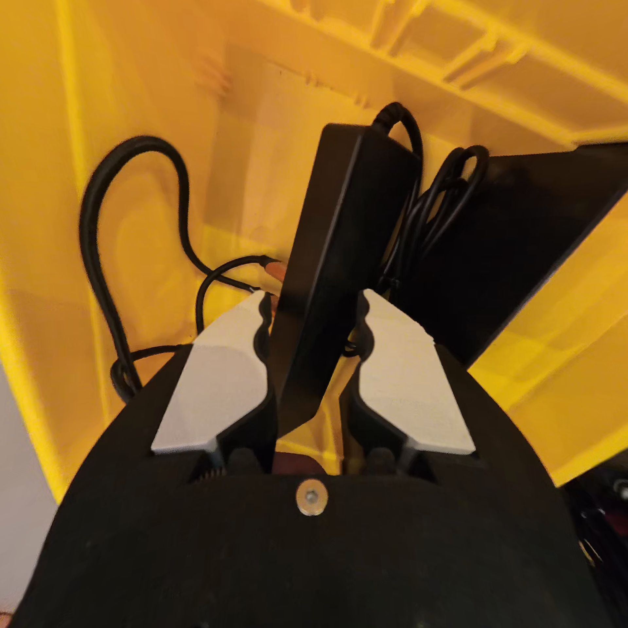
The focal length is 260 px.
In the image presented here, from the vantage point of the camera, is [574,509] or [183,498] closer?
[183,498]

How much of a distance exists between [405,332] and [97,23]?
0.120 metres

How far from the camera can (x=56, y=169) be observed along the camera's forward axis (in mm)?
70

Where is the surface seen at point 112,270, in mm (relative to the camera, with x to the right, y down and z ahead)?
(-79, -17, 103)

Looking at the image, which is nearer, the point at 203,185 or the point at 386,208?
the point at 386,208

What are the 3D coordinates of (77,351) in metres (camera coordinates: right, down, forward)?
(-0.088, 0.014, 0.098)

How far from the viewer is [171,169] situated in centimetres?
11.4

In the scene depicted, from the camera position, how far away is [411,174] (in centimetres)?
11.3

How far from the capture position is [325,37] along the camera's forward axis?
0.078m

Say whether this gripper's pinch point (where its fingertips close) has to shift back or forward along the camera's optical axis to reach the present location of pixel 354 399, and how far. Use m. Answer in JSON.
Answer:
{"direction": "back", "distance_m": 0.070}

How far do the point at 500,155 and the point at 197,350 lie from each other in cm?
14.7

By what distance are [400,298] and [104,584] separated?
13.8cm

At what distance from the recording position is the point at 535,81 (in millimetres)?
64

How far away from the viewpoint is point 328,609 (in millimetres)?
37

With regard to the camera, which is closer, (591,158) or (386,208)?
(591,158)

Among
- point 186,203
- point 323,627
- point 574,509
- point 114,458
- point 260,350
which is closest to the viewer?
point 323,627

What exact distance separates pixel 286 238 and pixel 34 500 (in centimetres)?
54.9

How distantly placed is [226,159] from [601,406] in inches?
10.13

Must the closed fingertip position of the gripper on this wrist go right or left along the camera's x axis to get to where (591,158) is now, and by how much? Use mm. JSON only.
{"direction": "right", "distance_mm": 80}

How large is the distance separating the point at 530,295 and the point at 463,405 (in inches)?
1.61

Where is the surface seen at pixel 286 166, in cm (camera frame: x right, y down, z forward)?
(-1.4, -7.5, 13.4)

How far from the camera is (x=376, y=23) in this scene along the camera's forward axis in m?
0.064

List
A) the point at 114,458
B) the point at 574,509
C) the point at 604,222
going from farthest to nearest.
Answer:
the point at 574,509
the point at 604,222
the point at 114,458

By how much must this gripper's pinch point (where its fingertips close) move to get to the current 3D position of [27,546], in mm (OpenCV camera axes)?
(-526, 438, 342)

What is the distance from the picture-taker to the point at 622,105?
6.1cm

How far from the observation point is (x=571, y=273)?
0.504ft

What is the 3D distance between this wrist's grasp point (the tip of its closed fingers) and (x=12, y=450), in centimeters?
43.1
